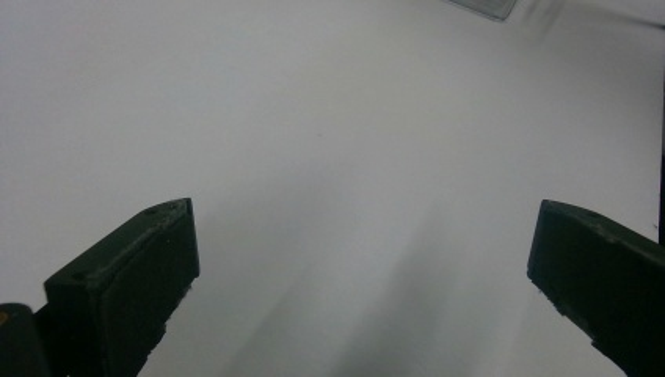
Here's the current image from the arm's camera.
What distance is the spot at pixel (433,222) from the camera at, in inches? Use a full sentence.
Relative to the camera, the spot at pixel (433,222) sits at a depth of 6.5in.
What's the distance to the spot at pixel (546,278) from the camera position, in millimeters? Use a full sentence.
The z-distance from the camera to the spot at pixel (546,278) is 85mm.
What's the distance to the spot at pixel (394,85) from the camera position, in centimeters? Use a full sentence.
The estimated depth of the spot at pixel (394,85) from the camera is 22.4cm.
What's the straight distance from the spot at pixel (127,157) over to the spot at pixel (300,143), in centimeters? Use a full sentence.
The estimated distance from the spot at pixel (300,143) to the spot at pixel (127,157) is 8.7cm.
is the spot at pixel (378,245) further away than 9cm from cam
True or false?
True.
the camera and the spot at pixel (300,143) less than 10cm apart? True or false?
False.
